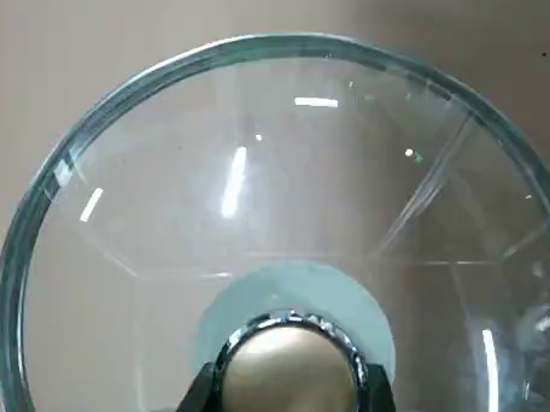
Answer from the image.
Can you measure pixel (x=10, y=47) to pixel (x=355, y=363), in centimeters?
=> 40.3
Compared with pixel (x=22, y=253), is pixel (x=314, y=399) farther from the camera?
=> No.
Quick one: depth of pixel (x=355, y=363), in centimeters?
=> 13.2
